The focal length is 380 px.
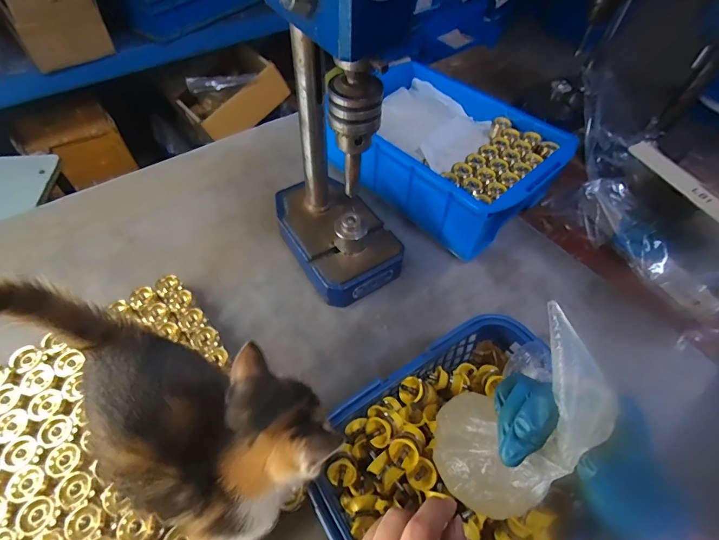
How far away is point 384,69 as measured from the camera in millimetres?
296

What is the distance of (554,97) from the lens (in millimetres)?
764

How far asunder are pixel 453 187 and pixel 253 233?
29.6 centimetres

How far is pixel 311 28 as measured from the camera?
0.947ft

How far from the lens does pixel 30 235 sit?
54.8cm

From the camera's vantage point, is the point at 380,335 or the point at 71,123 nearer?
the point at 380,335

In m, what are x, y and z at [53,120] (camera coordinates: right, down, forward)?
(-0.854, -0.417, 1.050)

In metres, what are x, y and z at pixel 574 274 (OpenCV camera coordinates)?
(0.313, 0.006, 0.547)

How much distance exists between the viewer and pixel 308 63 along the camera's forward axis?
0.37m

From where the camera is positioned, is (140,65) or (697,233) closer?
(697,233)

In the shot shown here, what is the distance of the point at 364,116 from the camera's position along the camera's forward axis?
0.34 meters

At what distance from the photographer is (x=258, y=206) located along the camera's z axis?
59.5 centimetres

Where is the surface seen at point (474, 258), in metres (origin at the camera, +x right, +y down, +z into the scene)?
(0.168, -0.016, 0.548)

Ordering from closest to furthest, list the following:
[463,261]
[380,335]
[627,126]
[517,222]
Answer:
[380,335]
[463,261]
[517,222]
[627,126]

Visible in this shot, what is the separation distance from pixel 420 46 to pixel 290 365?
5.464ft

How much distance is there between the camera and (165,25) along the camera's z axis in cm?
97.6

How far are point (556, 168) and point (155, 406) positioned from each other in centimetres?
54.3

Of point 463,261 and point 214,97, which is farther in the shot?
point 214,97

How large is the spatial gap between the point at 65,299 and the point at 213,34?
1092 millimetres

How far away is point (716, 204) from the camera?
46.5cm

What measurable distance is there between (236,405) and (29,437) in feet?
0.93

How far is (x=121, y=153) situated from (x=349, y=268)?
0.98 meters

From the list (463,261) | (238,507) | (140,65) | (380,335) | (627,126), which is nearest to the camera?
(238,507)
